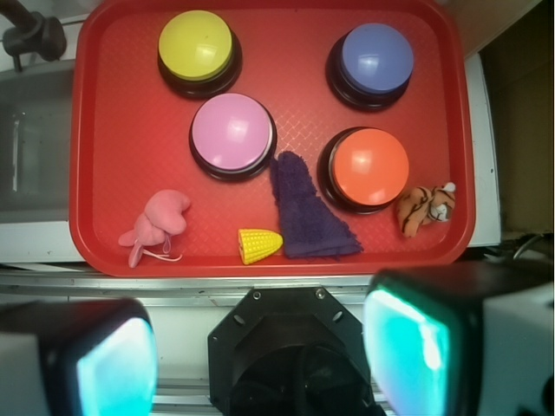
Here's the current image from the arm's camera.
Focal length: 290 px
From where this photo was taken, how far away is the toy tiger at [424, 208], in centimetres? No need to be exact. 27
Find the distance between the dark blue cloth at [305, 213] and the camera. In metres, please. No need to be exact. 0.28
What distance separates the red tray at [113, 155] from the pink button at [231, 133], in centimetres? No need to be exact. 13
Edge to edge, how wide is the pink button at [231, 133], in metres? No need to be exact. 0.08
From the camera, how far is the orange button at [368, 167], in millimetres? 259
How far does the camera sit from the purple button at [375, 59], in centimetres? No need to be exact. 26
